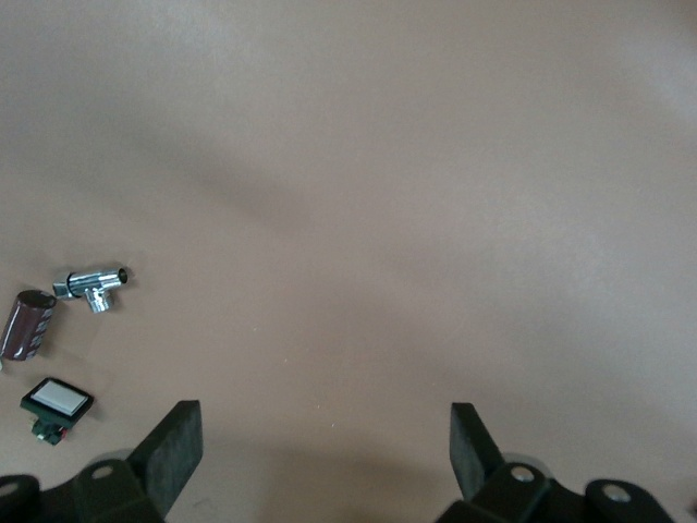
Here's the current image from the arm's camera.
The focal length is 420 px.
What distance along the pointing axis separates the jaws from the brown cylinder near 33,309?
About 20.6 cm, forward only.

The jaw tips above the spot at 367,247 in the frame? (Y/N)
N.

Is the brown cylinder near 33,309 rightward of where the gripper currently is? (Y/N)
N

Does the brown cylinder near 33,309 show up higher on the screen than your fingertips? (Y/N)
Y.

